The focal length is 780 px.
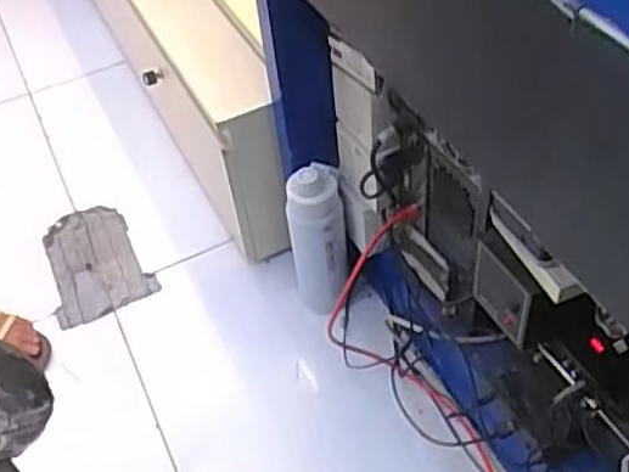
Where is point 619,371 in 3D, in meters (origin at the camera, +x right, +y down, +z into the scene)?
(0.320, 0.142, 0.814)

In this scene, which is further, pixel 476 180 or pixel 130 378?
pixel 130 378

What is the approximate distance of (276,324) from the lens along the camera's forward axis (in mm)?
1379

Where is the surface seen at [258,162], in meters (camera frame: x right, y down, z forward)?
(-0.085, -0.111, 1.177)

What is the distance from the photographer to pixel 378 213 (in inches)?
41.48

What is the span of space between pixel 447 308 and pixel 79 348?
61.0 centimetres

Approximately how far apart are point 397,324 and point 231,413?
0.476 metres

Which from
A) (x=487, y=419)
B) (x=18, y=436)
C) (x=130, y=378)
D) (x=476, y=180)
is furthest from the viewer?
(x=130, y=378)

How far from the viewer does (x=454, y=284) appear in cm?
99.2

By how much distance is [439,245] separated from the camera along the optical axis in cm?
100.4

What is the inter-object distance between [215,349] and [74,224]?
0.346 metres

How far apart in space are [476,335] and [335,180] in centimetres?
28.1

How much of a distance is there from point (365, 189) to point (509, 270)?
237 millimetres

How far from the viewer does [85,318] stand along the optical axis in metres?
1.271

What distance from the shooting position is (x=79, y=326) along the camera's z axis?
125.7 cm

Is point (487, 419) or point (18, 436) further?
point (487, 419)

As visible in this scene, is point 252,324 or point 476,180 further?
point 252,324

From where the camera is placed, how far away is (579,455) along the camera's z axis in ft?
2.811

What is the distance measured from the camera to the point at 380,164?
3.134ft

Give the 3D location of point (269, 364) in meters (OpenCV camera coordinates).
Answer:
(-0.082, 0.235, 1.425)

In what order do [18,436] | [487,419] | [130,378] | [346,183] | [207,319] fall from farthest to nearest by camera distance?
[207,319] → [130,378] → [346,183] → [487,419] → [18,436]

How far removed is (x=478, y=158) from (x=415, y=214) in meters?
0.214

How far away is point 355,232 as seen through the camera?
1115mm
